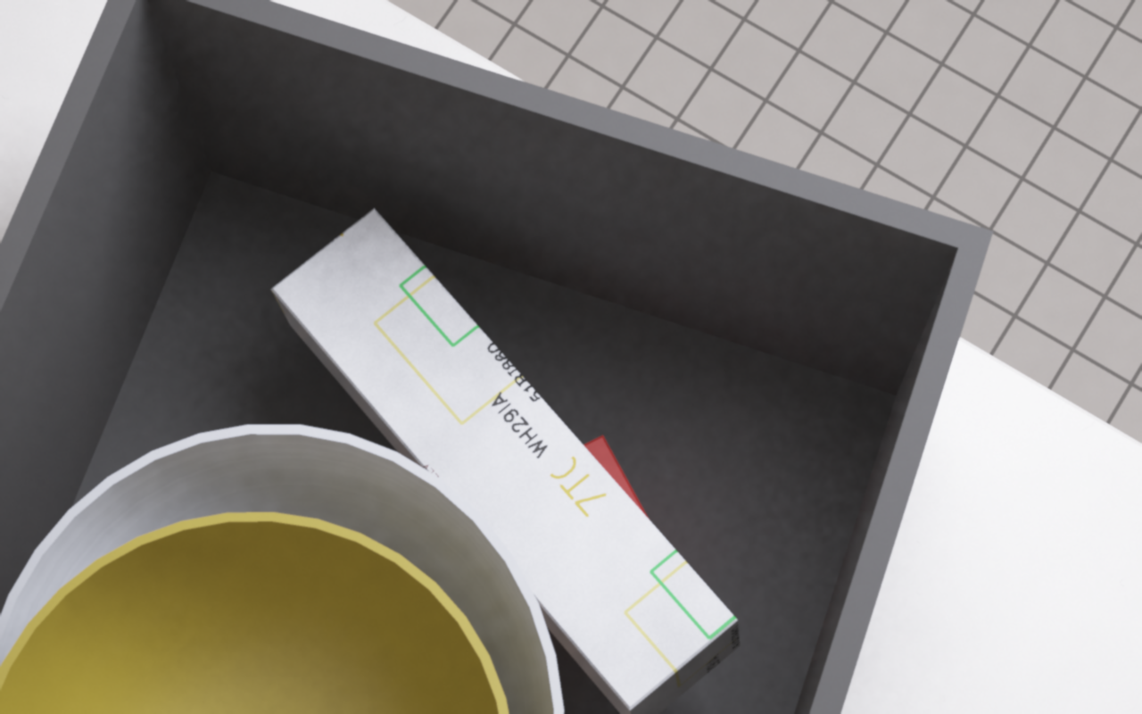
Operator: How far from the camera would you say the box at 509,467 is? Report lengths in m.
Robot: 0.878
Operator: I want to know how far the point at 130,568 is from the camera. Report lengths in m.
Robot: 0.801
Operator: What distance separates the point at 171,618 from the camera? Report lengths in m.
Robot: 0.826
Operator: Camera distance of the point at 785,576? Report lengths in m.
Robot: 0.953
Operator: So how much further back is the point at 656,111 than the point at 547,270, then? Report lengths in m.
Robot: 0.917
Operator: Q: distance between the box at 509,467 and the point at 977,465? Report lengths in m.
Robot: 0.198
Operator: In this image, is the point at 977,465 over 2 m away from the camera? Return a boolean.
Robot: false
